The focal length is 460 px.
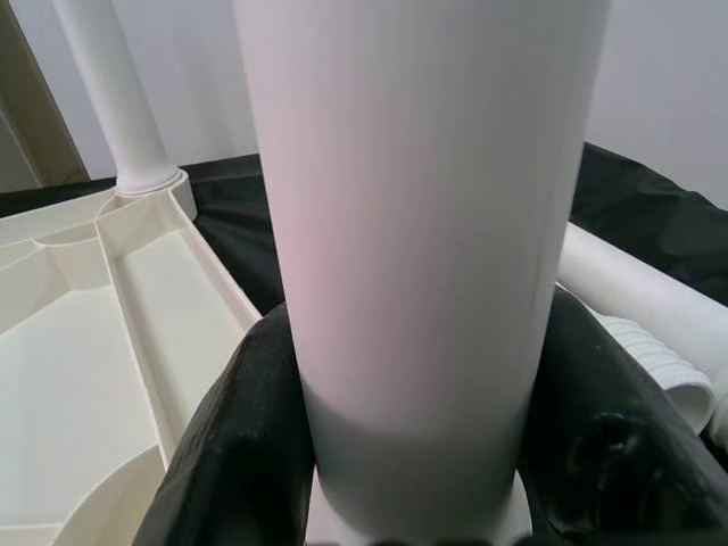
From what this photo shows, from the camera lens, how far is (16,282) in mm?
308

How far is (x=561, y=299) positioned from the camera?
0.072m

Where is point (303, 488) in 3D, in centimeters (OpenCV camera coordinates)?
(-0.9, 3.2, 6.6)

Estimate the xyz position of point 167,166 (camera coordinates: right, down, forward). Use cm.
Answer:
(-16.5, -8.5, 37.8)

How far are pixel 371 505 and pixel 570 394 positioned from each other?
3.3cm

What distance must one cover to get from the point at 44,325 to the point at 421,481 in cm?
33.2

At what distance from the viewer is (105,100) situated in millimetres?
355

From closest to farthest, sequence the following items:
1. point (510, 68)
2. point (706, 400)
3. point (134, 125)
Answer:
point (510, 68)
point (706, 400)
point (134, 125)

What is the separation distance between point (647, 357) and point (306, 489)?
0.152 m

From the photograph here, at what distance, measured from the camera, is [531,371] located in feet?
0.199

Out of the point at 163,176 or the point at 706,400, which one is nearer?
the point at 706,400

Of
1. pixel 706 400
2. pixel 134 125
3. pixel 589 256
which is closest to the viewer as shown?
pixel 706 400

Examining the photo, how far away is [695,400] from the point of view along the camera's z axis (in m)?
0.165

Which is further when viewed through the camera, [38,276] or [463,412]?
[38,276]

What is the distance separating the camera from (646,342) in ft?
0.581

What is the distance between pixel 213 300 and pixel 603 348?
26.3cm

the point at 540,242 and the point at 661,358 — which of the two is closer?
the point at 540,242

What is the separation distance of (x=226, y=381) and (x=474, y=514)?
0.042 metres

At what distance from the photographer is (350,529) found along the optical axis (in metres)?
0.072

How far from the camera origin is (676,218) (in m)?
0.311

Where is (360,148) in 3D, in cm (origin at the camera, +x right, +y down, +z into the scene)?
(-0.1, -1.3, 4.9)

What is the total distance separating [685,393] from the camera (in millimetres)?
162

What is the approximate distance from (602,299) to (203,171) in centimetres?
37.9
